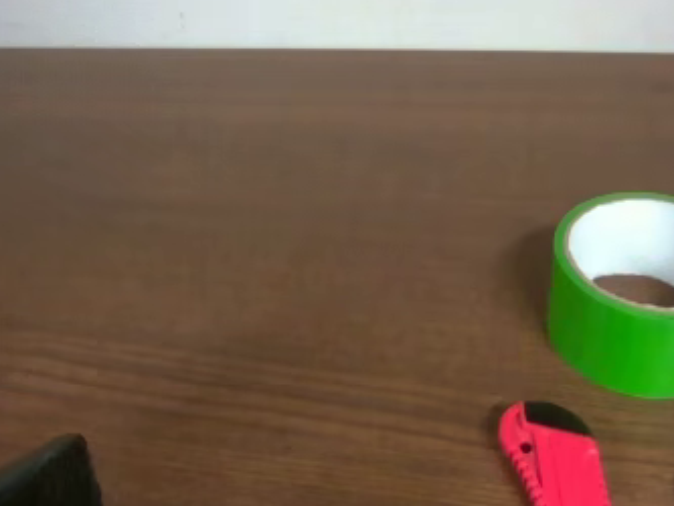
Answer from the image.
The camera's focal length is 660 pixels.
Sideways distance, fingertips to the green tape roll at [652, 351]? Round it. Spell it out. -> right by four inches
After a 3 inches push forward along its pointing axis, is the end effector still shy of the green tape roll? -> yes
